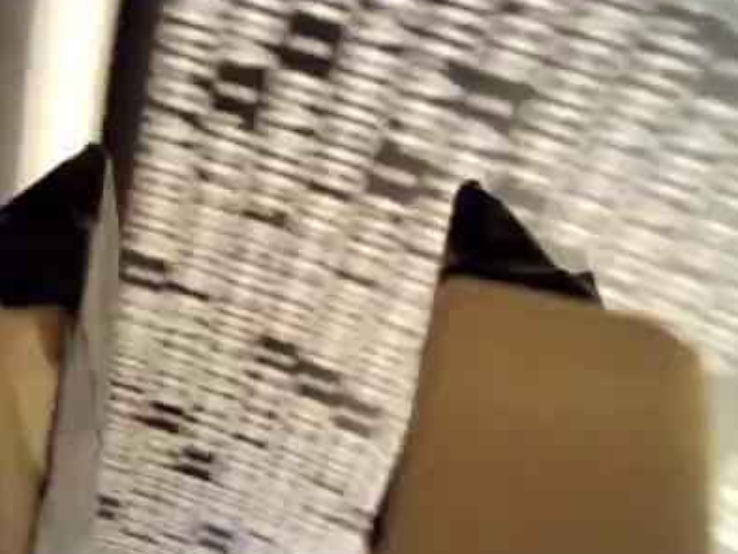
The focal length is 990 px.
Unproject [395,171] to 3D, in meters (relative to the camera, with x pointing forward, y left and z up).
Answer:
(0.560, -0.014, 0.059)

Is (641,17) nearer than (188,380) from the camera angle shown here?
Yes

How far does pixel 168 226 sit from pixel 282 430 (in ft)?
0.568

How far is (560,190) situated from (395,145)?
0.303 ft

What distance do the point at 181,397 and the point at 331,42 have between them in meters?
0.290

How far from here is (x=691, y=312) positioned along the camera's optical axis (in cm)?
58.0

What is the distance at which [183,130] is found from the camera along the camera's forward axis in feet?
1.858

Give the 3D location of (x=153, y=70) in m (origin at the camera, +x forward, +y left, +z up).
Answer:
(0.546, 0.121, 0.116)

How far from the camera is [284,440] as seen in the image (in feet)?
2.275

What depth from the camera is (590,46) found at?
50.2cm

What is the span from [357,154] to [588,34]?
138 millimetres

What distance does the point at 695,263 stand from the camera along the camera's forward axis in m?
0.562

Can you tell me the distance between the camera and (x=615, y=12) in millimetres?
491

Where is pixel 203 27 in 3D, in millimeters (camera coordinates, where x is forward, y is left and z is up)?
(528, 89, 135)

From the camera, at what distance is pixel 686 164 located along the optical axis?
20.84 inches

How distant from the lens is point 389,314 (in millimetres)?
618

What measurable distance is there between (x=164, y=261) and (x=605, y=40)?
0.295m

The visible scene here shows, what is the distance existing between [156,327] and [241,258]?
0.090 m

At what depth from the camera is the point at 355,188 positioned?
0.571 meters
